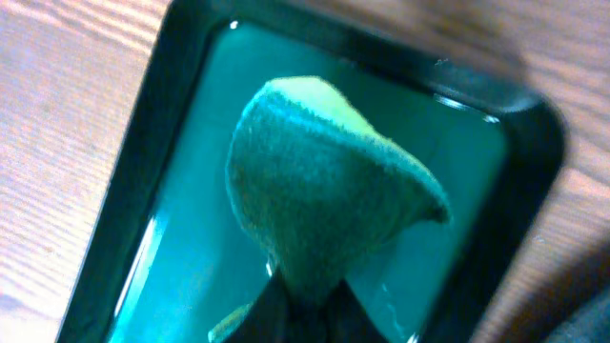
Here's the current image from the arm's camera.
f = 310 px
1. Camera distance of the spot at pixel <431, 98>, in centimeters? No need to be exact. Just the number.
17
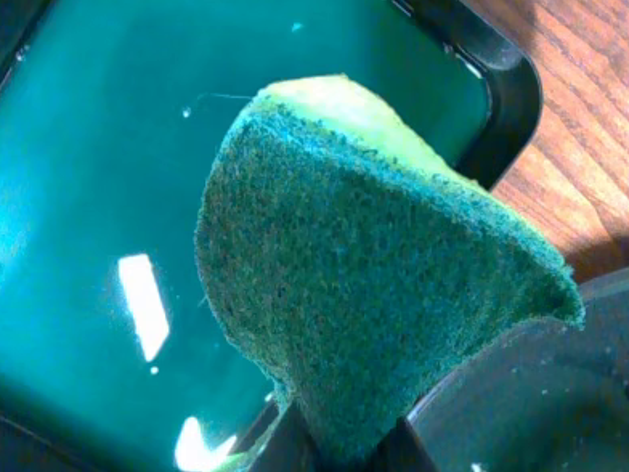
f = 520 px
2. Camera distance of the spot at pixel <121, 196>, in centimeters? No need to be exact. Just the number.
23
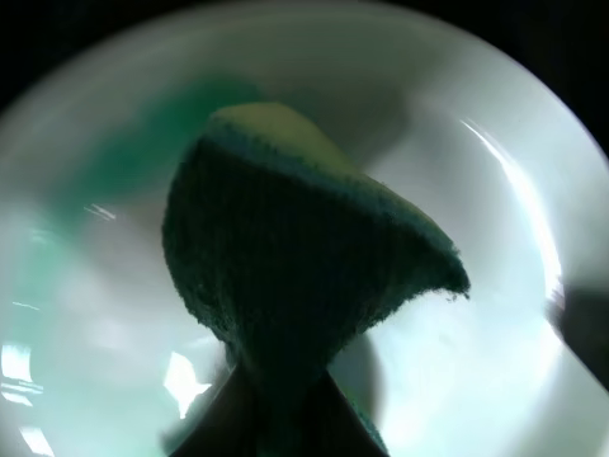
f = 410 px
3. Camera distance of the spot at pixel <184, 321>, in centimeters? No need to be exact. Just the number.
11
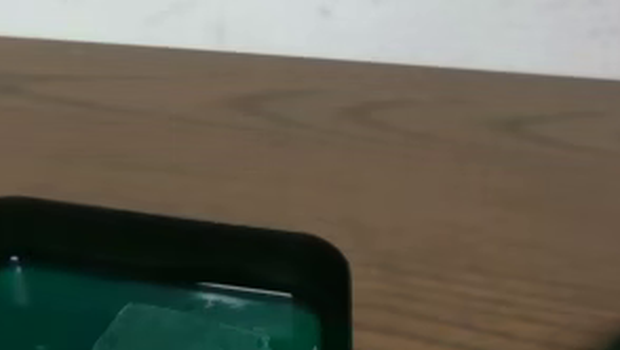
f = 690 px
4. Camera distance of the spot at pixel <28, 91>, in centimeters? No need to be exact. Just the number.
51
